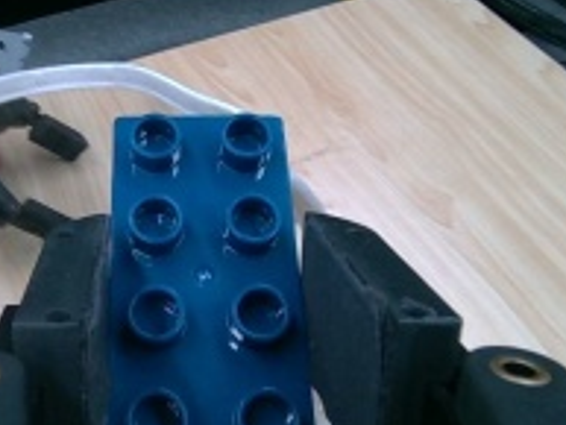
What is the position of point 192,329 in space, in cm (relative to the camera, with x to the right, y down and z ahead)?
(-1.5, 1.9, 10.4)

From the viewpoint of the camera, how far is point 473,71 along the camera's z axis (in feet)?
1.812

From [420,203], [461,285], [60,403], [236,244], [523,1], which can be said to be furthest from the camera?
[523,1]

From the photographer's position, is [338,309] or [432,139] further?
[432,139]

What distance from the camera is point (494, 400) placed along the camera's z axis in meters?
0.069

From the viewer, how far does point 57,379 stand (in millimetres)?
70

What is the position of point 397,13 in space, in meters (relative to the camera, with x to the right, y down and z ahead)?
(0.097, -0.176, 0.597)

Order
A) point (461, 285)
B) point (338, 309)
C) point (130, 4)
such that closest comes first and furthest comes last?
point (338, 309), point (461, 285), point (130, 4)

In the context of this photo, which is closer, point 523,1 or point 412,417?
point 412,417

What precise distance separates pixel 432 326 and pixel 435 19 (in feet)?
1.839

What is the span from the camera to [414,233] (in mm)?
443

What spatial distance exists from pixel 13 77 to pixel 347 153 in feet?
0.911

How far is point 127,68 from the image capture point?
0.255 meters

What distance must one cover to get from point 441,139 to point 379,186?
0.069m

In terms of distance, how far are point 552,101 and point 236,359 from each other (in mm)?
496

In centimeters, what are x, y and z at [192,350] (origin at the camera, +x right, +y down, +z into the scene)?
(-1.5, 2.2, 10.1)

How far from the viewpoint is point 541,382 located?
74mm

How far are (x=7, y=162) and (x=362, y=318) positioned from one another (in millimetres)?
424

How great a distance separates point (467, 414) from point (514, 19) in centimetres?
175.8

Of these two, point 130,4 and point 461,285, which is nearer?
point 461,285

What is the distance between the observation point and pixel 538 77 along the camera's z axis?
555 millimetres

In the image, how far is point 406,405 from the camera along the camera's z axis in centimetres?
7.9

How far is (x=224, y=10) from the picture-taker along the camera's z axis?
4.965 feet
